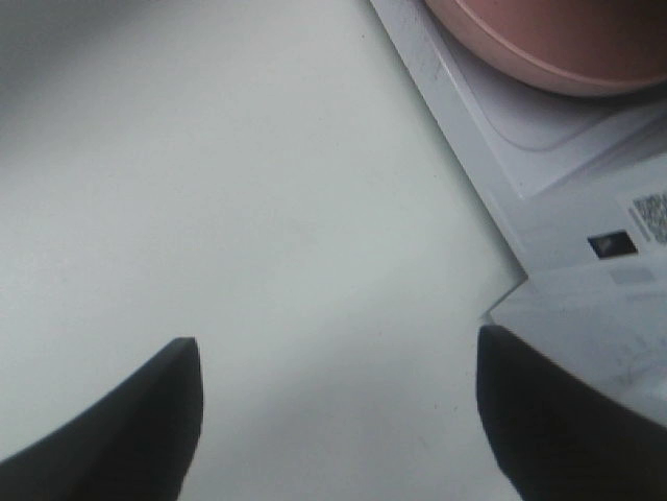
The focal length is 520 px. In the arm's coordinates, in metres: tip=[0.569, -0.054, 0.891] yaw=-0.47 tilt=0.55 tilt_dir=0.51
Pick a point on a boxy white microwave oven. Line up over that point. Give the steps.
Boxy white microwave oven: pixel (490, 135)
Where the gripper would land: (229, 318)
Error right in the image: about 0.122 m
Error up in the image: about 0.092 m
Image right, in the arm's axes = (cos(yaw), sin(yaw)) = (cos(-0.47), sin(-0.47)) = (0.892, -0.453)
Image up, in the arm's axes = (-sin(yaw), cos(yaw)) = (0.453, 0.892)
Move = error right * image right + error up * image up = 0.122 * (0.892, -0.453) + 0.092 * (0.453, 0.892) = (0.150, 0.027) m
New position = tip + move = (0.569, -0.054) + (0.150, 0.027) = (0.719, -0.027) m
Distance to move = sqrt(0.150^2 + 0.027^2) = 0.152 m
Lined up before the move (within 0.02 m)? 0.152 >= 0.02, so no
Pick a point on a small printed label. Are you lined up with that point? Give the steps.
Small printed label: pixel (650, 214)
Where the gripper would land: (229, 318)
Error right in the image: about 0.115 m
Error up in the image: about 0.041 m
Image right, in the arm's axes = (cos(yaw), sin(yaw)) = (cos(-0.47), sin(-0.47)) = (0.892, -0.453)
Image up, in the arm's axes = (-sin(yaw), cos(yaw)) = (0.453, 0.892)
Move = error right * image right + error up * image up = 0.115 * (0.892, -0.453) + 0.041 * (0.453, 0.892) = (0.121, -0.016) m
New position = tip + move = (0.569, -0.054) + (0.121, -0.016) = (0.690, -0.070) m
Distance to move = sqrt(0.121^2 + (-0.016)^2) = 0.122 m
Lined up (within 0.02 m)? 0.122 >= 0.02, so no
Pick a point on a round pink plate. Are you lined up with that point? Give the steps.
Round pink plate: pixel (542, 43)
Where the gripper would land: (229, 318)
Error right in the image: about 0.148 m
Error up in the image: about 0.140 m
Image right, in the arm's axes = (cos(yaw), sin(yaw)) = (cos(-0.47), sin(-0.47)) = (0.892, -0.453)
Image up, in the arm's axes = (-sin(yaw), cos(yaw)) = (0.453, 0.892)
Move = error right * image right + error up * image up = 0.148 * (0.892, -0.453) + 0.140 * (0.453, 0.892) = (0.195, 0.058) m
New position = tip + move = (0.569, -0.054) + (0.195, 0.058) = (0.764, 0.004) m
Distance to move = sqrt(0.195^2 + 0.058^2) = 0.203 m
Lined up (within 0.02 m)? 0.203 >= 0.02, so no
